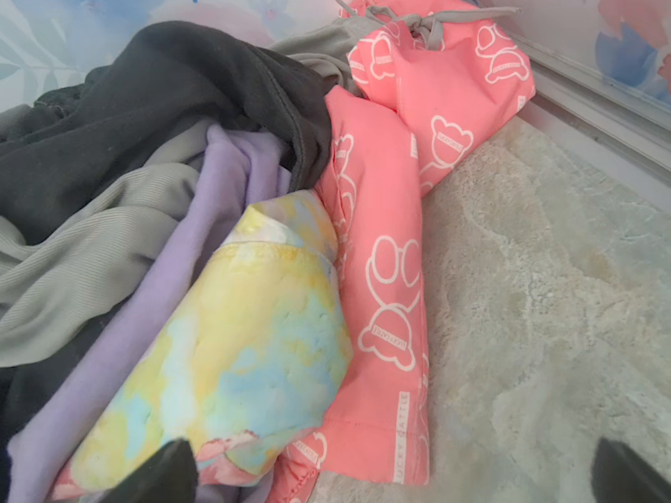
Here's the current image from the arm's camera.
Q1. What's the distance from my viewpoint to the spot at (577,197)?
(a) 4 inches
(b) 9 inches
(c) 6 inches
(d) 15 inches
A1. b

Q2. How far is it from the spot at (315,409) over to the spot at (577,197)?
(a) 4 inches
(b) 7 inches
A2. b

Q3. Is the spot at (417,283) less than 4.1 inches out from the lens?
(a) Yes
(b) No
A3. b

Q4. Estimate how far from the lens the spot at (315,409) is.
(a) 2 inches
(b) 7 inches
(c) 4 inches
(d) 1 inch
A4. b

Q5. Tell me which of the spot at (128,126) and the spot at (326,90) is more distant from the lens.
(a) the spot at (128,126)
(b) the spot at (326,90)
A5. b

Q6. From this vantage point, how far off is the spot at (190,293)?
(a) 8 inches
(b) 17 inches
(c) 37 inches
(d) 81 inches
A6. a

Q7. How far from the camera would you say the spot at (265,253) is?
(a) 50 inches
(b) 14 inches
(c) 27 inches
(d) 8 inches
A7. d

